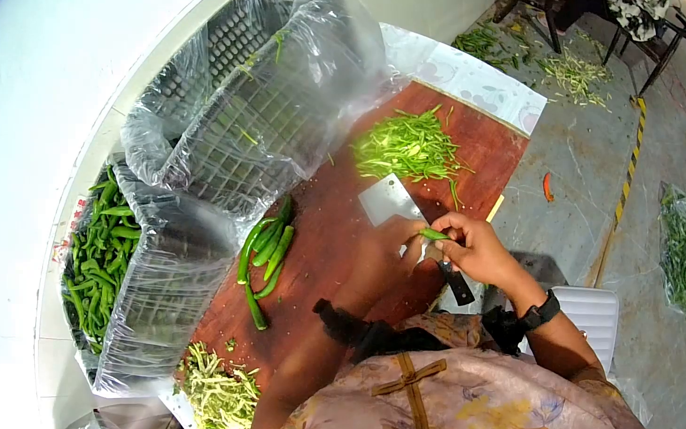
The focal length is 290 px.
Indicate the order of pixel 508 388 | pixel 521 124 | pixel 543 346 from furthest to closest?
pixel 521 124, pixel 543 346, pixel 508 388

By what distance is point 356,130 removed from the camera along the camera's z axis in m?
0.617

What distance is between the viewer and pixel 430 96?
59.4 centimetres

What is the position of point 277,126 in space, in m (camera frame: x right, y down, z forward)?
(-0.130, -0.175, 0.545)

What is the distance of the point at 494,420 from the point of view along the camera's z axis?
6.28 inches

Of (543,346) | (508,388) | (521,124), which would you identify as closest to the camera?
(508,388)

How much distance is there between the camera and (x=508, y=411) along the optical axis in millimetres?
165

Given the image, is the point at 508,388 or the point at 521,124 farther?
the point at 521,124

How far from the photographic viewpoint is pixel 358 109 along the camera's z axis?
0.612 meters

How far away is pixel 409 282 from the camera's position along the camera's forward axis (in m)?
0.500

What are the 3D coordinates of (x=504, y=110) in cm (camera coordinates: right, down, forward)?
(35.5, -24.2, 54.3)

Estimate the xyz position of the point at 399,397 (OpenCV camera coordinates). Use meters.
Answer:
(0.054, 0.180, 0.238)

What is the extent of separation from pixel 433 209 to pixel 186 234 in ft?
1.541

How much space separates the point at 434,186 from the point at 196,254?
48.8 cm

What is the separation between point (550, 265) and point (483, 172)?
85.3cm

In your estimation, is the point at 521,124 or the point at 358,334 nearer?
the point at 358,334

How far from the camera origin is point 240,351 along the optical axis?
1.814 ft

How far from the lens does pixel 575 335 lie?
0.822 ft

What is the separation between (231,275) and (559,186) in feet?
4.579

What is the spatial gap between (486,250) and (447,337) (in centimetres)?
13.9

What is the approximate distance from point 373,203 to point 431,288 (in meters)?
0.194

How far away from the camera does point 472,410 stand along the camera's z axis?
0.177 metres

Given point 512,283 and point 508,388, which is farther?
point 512,283
